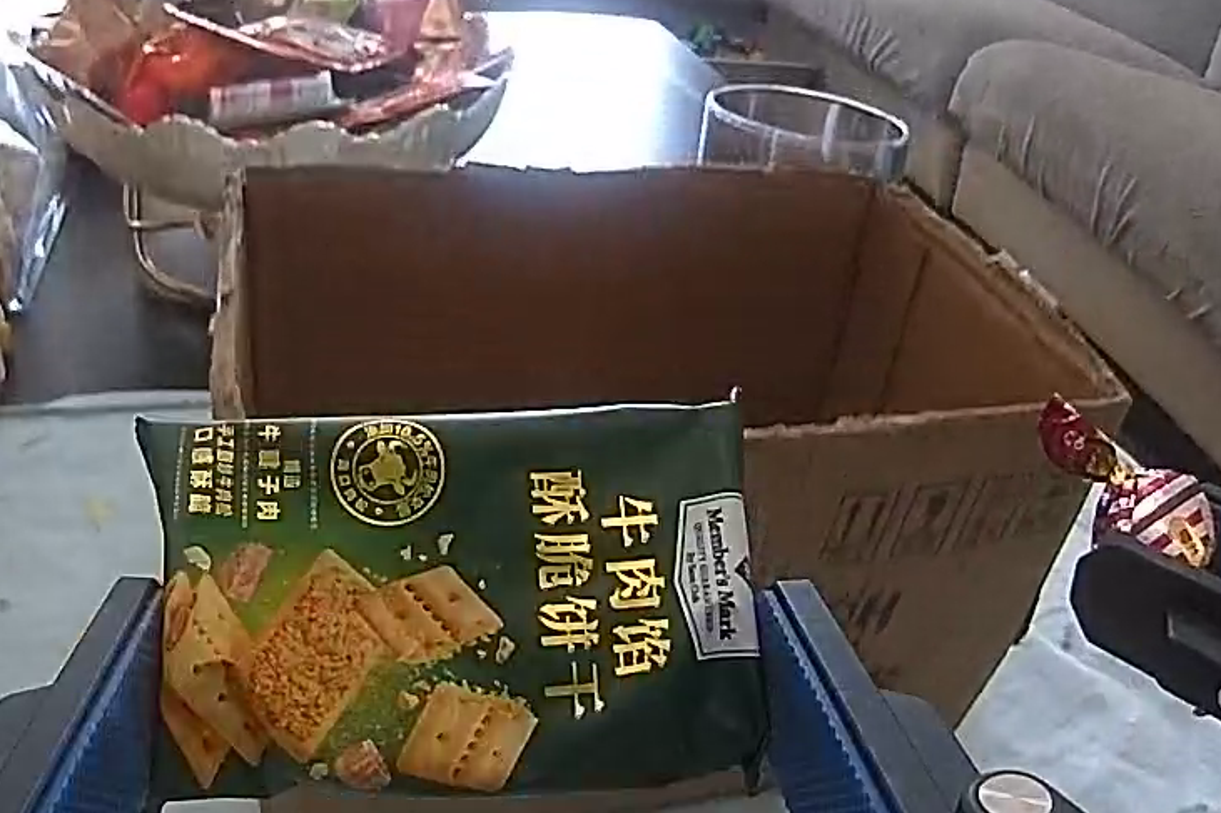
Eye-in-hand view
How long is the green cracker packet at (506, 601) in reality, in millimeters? 68mm
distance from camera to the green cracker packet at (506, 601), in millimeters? 115mm
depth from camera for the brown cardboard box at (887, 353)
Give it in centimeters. 35.2cm
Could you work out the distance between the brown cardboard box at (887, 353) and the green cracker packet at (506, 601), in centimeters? 28.1cm
